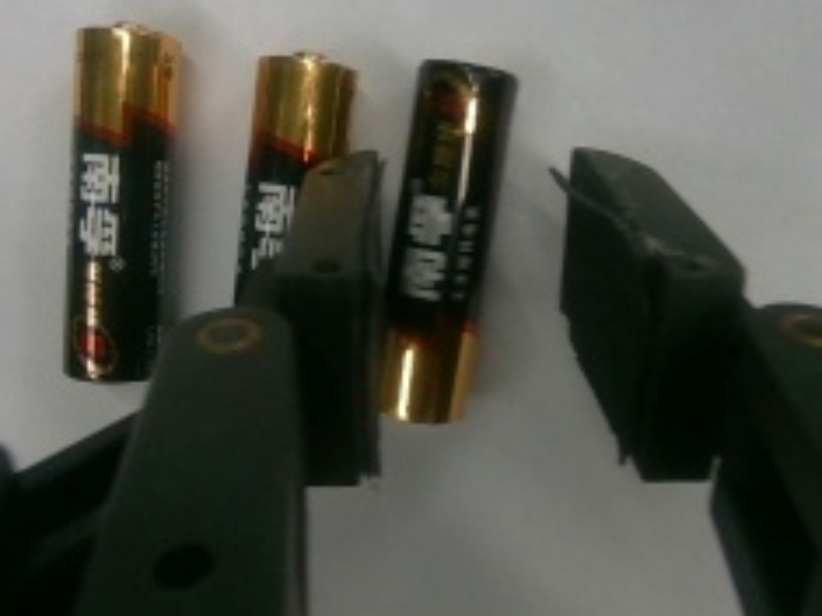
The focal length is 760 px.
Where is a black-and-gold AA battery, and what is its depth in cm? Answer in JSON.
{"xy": [127, 57], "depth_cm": 10.3}
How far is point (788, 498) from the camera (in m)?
0.064
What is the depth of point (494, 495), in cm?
11.8
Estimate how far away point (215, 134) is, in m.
0.115
